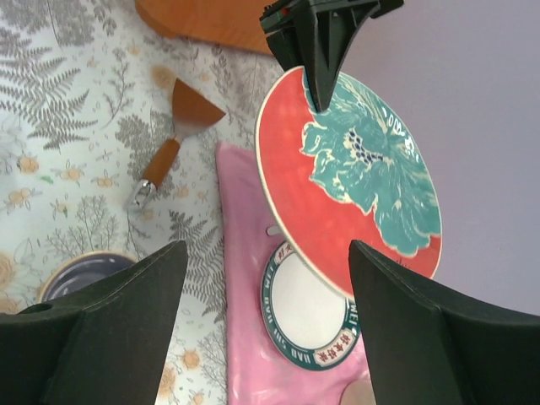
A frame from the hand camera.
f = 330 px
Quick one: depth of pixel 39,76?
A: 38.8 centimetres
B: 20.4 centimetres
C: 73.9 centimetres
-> A: 38.8 centimetres
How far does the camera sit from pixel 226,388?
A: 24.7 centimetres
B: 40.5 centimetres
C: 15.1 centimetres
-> B: 40.5 centimetres
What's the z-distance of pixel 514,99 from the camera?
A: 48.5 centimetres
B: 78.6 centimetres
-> A: 48.5 centimetres
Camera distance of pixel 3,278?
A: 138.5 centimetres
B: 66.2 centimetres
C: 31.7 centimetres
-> C: 31.7 centimetres
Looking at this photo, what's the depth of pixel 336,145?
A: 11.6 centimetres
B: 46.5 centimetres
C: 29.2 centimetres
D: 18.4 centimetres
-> C: 29.2 centimetres
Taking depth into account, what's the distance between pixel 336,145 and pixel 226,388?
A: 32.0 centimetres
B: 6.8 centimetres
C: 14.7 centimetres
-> A: 32.0 centimetres
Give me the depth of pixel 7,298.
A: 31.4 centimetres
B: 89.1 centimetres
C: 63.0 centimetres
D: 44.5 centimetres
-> A: 31.4 centimetres
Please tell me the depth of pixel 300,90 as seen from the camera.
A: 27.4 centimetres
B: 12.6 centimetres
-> A: 27.4 centimetres
